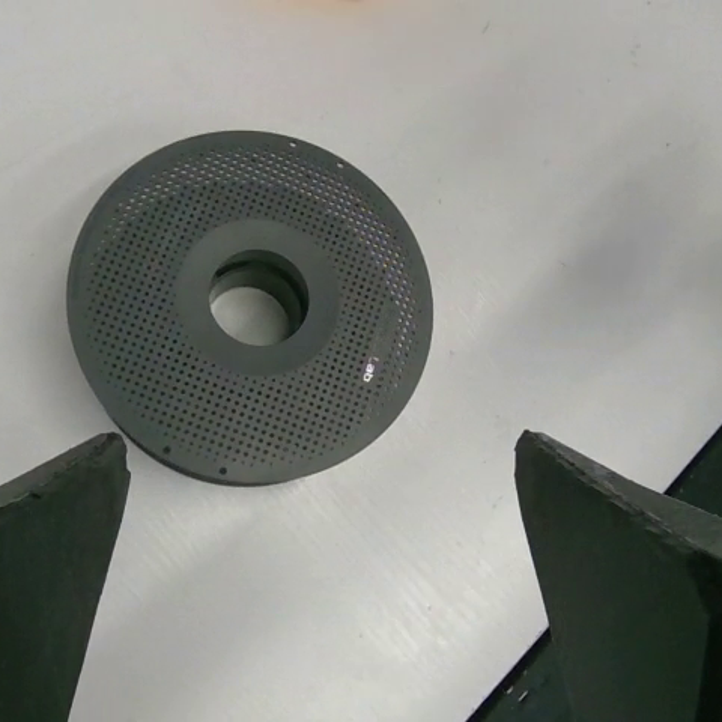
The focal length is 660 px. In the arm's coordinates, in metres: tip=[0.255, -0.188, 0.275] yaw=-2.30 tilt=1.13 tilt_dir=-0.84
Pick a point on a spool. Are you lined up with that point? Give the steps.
Spool: at (184, 288)
Spot straight below the gripper: (244, 490)
Error right in the picture ≈ -0.036 m
Error up in the picture ≈ 0.103 m
Picture right, in the arm's axes = (cos(yaw), sin(yaw)) = (cos(-2.30), sin(-2.30)) = (-0.666, -0.746)
Picture up, in the arm's axes = (-sin(yaw), cos(yaw)) = (0.746, -0.666)
Move = error right * picture right + error up * picture up = -0.036 * (-0.666, -0.746) + 0.103 * (0.746, -0.666) = (0.101, -0.042) m
Goal = tip + move = (0.255, -0.188) + (0.101, -0.042) = (0.356, -0.230) m
Length of the move = sqrt(0.101^2 + (-0.042)^2) = 0.109 m
Lined up (within 0.02 m)? 0.109 >= 0.02, so no
